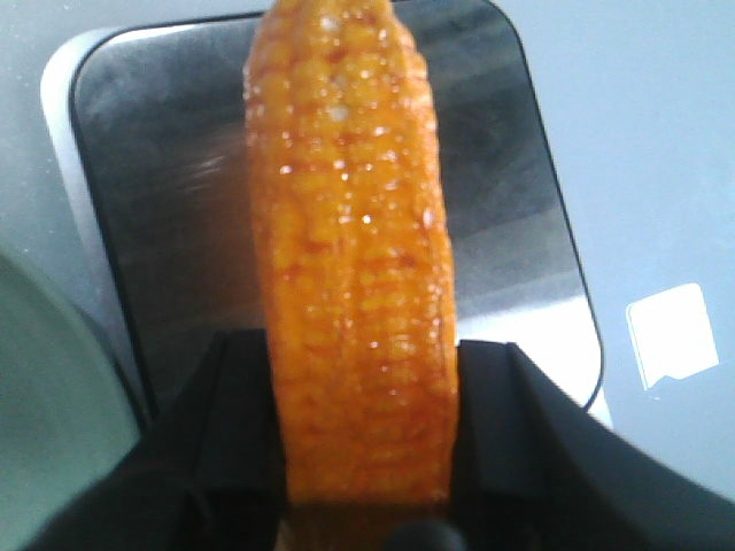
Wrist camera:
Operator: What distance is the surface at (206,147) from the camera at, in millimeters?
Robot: 145 mm
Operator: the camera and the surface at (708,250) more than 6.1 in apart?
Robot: yes
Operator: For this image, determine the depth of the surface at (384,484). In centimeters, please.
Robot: 9.0 cm
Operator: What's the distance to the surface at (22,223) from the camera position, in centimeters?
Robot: 15.9 cm
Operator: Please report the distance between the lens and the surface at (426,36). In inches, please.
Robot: 6.8 in
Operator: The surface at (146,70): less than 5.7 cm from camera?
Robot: no
